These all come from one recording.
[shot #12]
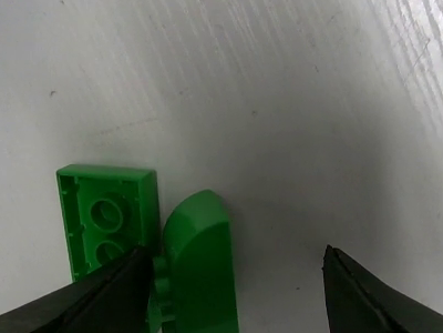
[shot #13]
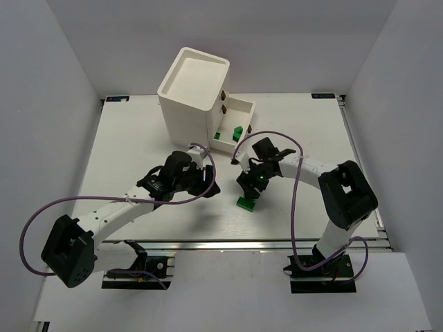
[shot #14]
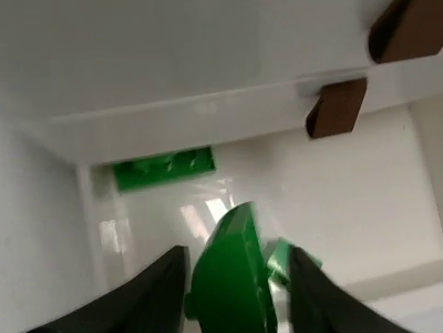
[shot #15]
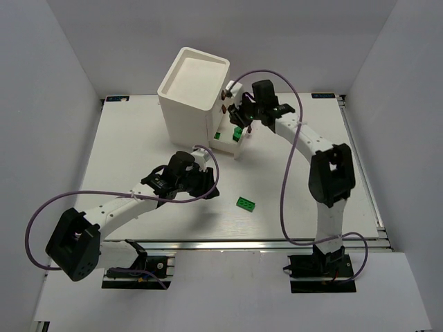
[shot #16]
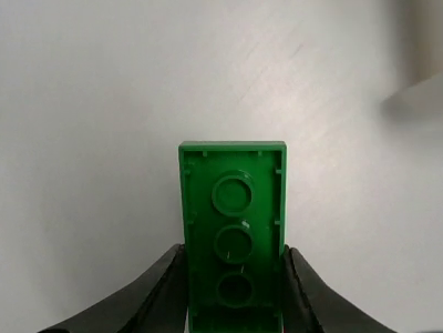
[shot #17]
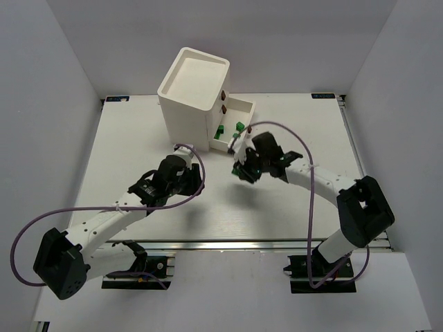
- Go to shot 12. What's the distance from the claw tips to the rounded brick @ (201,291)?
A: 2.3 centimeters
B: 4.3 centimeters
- A
